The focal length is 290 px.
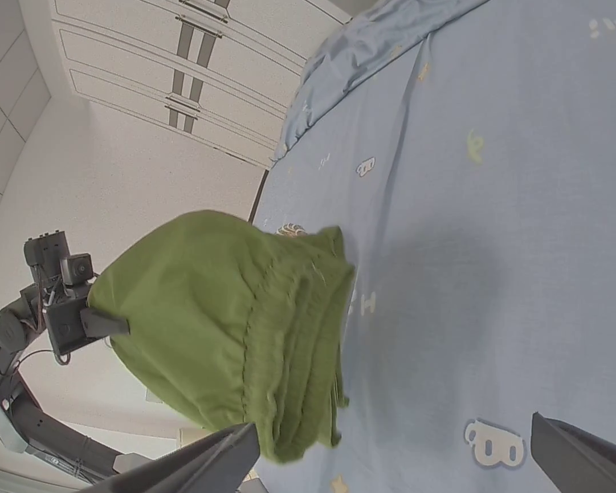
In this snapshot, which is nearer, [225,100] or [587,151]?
[587,151]

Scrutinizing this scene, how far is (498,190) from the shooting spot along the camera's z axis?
9.35 inches

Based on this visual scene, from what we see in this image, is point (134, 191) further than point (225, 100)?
Yes

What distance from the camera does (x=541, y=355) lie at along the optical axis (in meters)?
0.15

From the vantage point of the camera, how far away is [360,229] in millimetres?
439

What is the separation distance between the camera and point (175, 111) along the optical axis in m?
2.01

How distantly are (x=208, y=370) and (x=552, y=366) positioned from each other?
0.26 m

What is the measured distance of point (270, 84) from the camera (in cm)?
154.8

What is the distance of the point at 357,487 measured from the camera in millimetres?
268

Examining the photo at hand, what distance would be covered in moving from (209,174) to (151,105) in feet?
2.76

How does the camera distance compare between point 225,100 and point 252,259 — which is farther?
point 225,100

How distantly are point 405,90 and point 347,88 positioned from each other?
0.983 feet

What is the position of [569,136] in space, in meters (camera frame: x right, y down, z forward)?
(0.214, -0.104, 0.182)

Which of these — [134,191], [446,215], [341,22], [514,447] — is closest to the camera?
[514,447]

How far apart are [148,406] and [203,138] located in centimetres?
273.4

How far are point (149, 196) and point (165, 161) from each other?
39.8cm

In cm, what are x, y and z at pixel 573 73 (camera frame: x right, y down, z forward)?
(23.9, -18.0, 19.0)

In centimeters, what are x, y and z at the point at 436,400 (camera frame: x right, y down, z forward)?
(11.0, 13.7, 22.3)

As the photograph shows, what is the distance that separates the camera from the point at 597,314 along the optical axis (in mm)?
128

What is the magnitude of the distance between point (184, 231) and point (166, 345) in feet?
0.32

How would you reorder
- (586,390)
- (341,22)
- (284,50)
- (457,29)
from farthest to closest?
(284,50)
(341,22)
(457,29)
(586,390)

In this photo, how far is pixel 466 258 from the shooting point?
0.814ft

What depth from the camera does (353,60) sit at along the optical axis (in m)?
0.68
